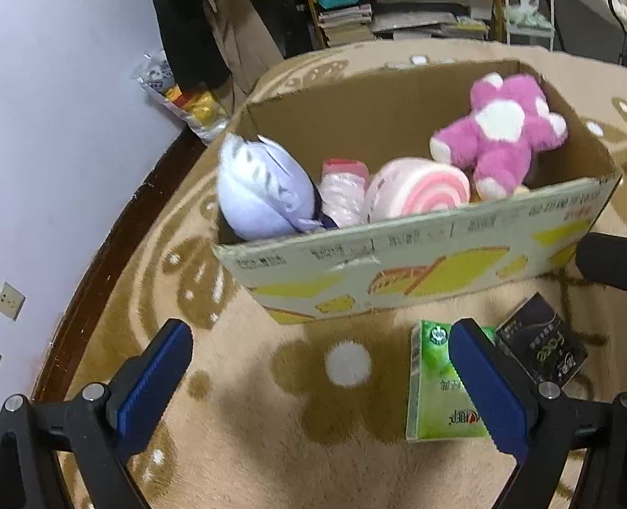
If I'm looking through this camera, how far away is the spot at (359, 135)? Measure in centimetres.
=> about 27.0 centimetres
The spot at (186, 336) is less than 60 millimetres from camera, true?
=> nope
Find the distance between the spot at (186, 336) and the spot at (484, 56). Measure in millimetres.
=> about 564 millimetres
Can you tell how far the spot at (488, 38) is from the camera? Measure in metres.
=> about 0.906 metres
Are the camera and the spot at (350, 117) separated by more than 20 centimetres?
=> yep
